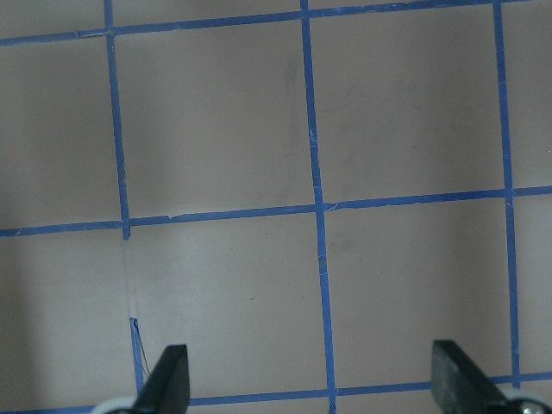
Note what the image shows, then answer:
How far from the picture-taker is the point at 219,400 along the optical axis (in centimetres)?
52.1

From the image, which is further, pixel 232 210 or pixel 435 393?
pixel 232 210

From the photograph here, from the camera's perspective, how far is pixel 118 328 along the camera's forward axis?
518 mm

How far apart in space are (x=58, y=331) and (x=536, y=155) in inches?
25.55

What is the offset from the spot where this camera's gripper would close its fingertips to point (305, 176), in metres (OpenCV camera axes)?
(0.023, -0.096, 0.345)

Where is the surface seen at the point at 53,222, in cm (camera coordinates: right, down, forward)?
(-28.6, 2.0, 51.2)

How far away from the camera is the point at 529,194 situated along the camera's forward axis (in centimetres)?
50.3

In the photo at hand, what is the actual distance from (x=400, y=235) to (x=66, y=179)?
1.406 ft

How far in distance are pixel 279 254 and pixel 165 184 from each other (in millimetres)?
170

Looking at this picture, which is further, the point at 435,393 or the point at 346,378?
the point at 346,378

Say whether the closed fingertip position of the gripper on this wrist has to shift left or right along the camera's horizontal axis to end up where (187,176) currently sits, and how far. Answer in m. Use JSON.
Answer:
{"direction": "left", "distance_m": 0.126}

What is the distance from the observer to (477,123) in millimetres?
499

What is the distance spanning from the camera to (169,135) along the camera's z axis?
19.84 inches

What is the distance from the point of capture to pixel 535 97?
49.6cm

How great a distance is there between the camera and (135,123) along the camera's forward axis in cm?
50.4

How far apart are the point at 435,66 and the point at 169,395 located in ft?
1.624

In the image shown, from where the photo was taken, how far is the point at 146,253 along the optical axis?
1.680 feet

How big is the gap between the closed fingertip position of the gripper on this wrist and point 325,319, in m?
0.367

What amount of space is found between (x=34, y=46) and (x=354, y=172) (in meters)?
0.431

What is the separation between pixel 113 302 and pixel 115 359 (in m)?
0.075

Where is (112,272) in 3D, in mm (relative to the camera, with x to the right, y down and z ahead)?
(-212, 83, 514)

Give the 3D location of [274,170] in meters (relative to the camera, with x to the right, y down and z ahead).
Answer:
(-0.004, -0.046, 0.505)

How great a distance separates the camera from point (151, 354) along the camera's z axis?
51.9 centimetres

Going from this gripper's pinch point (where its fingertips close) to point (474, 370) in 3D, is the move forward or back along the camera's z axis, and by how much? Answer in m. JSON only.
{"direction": "back", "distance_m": 0.039}
